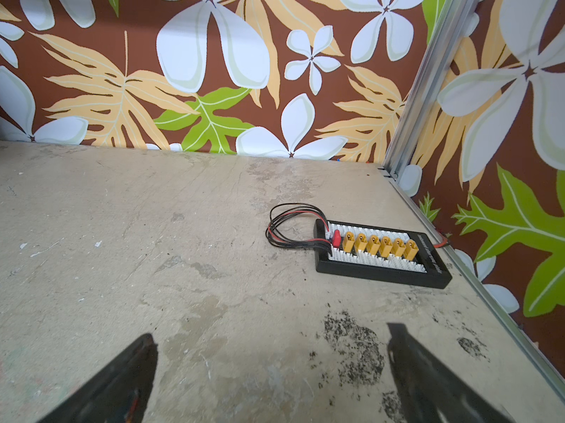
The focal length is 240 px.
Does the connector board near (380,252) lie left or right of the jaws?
Right
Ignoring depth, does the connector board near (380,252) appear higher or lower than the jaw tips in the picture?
Higher
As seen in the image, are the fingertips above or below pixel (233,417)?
Above
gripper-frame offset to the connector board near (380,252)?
Right: 12.2 cm; down: 7.2 cm; forward: 16.1 cm
